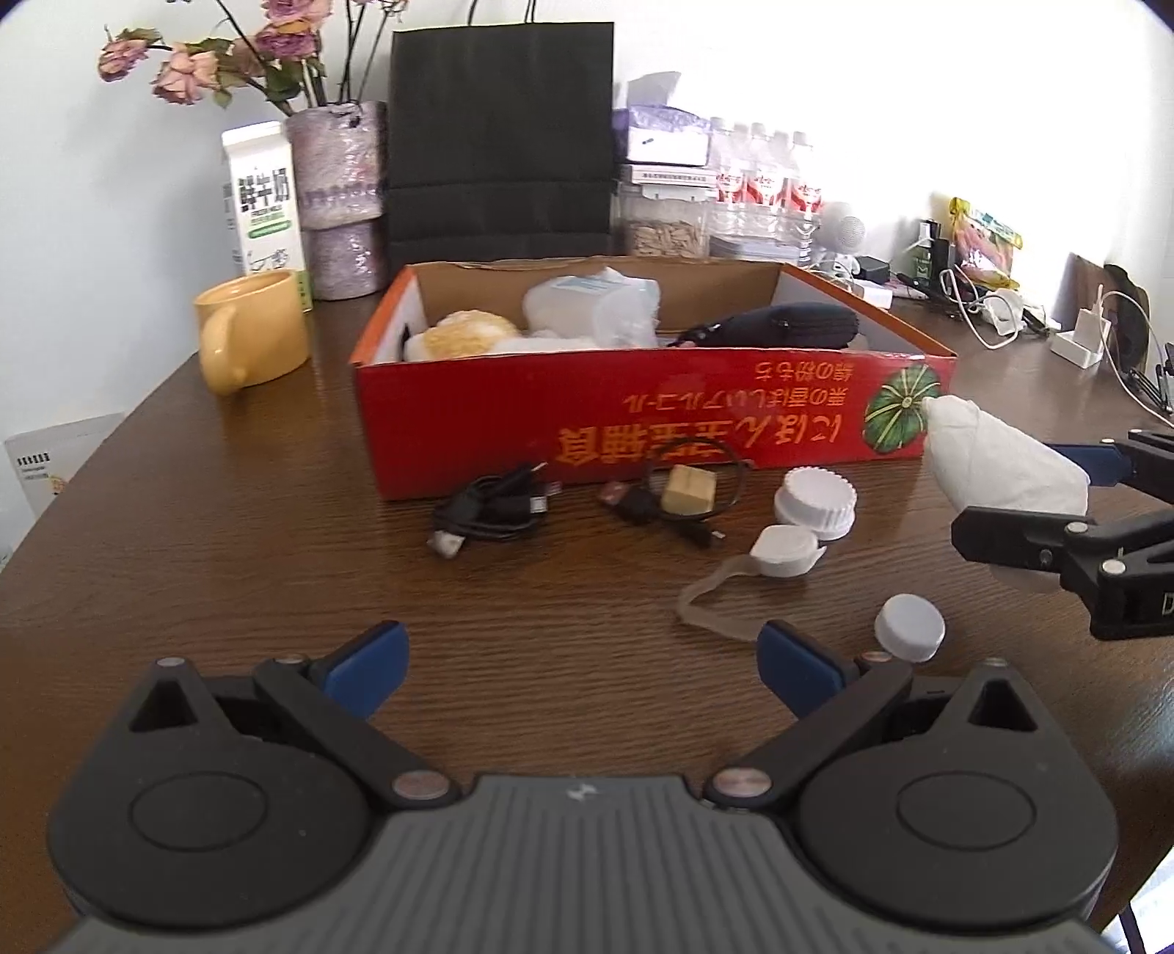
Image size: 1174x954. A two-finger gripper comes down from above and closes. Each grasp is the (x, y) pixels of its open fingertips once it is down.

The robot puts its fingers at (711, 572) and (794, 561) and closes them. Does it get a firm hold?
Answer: No

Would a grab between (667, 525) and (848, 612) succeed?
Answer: No

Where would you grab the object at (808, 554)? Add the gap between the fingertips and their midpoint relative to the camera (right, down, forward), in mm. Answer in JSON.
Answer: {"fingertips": [[652, 573], [844, 560]], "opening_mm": 88, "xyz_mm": [71, 32, 219]}

